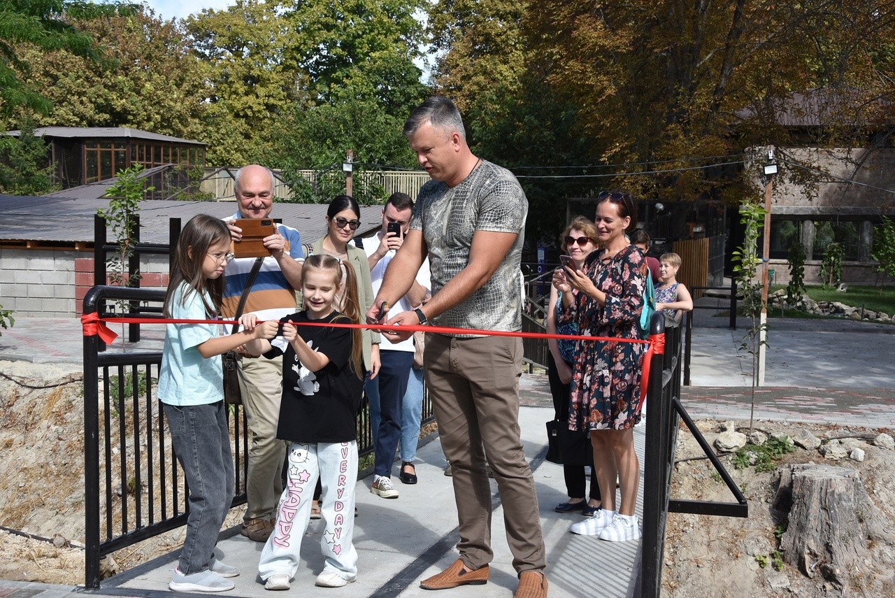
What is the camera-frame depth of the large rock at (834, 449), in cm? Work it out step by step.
Edges: (820, 450), (847, 450)
Physical span across the line of sight ≈ 26.2 cm
Apparent span = 847 - 820 = 27 px
Focal length ≈ 900 px
Depth = focal length · physical span / apparent span = 900 · 26.2 / 27 = 873.3 cm
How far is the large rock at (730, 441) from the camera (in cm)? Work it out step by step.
Edges: (714, 441), (746, 441)
Physical span across the line of sight ≈ 32.1 cm
Apparent span = 746 - 714 = 32 px
Depth = focal length · physical span / apparent span = 900 · 32.1 / 32 = 902.8 cm
